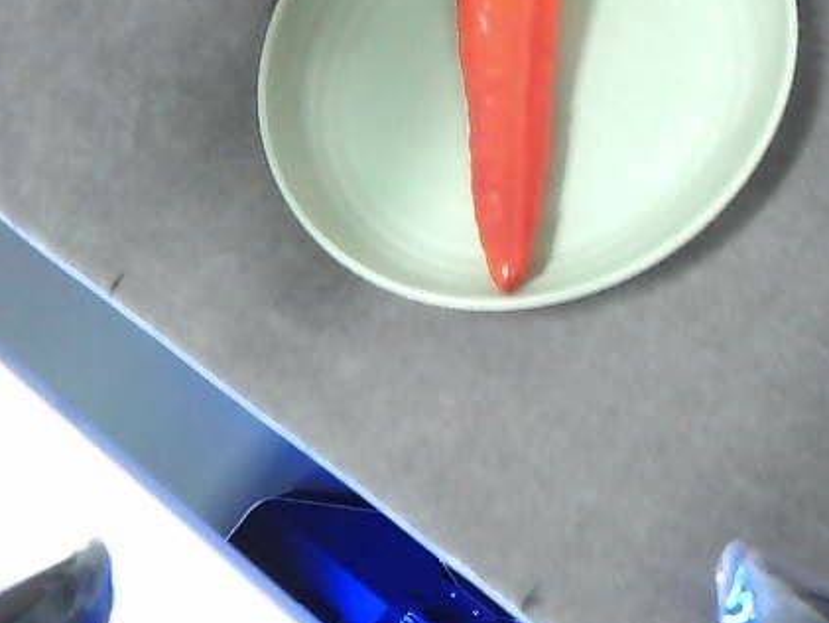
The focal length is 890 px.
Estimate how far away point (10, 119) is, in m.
0.41
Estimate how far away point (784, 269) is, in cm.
31.3
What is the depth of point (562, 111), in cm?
34.4
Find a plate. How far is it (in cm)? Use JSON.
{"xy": [676, 60], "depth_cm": 33.6}
